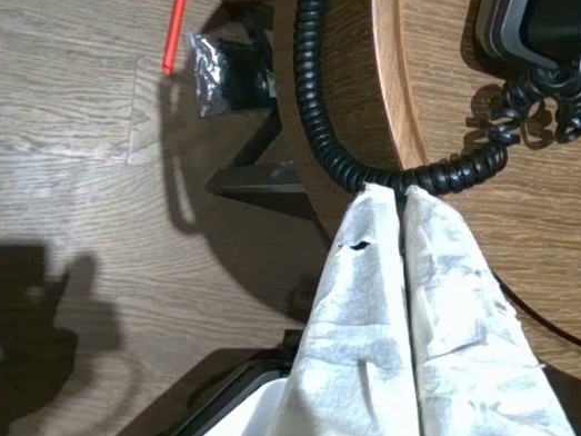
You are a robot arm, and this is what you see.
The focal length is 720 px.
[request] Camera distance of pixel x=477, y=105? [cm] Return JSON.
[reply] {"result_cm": 34.6}
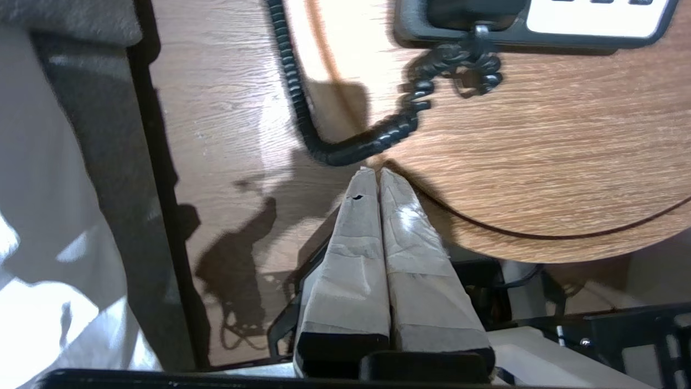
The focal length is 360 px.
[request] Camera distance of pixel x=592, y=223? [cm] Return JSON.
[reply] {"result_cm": 26.4}
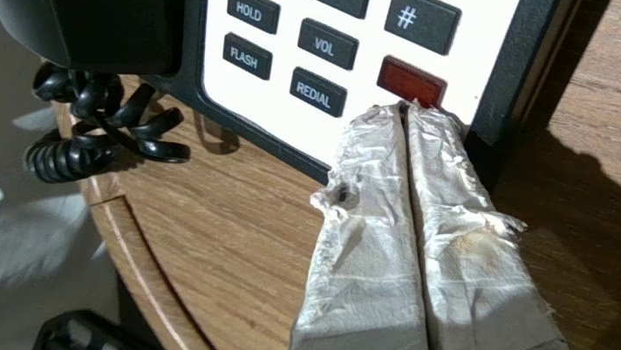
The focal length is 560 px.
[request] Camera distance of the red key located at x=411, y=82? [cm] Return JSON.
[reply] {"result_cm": 11.6}
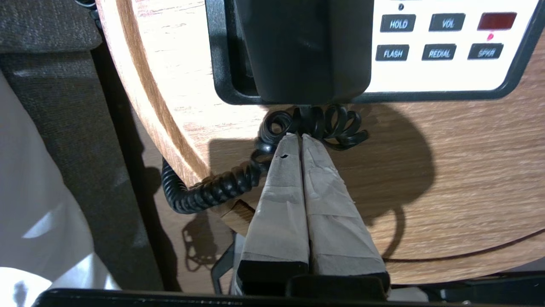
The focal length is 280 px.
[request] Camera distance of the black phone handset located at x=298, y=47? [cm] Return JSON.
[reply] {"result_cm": 9.9}
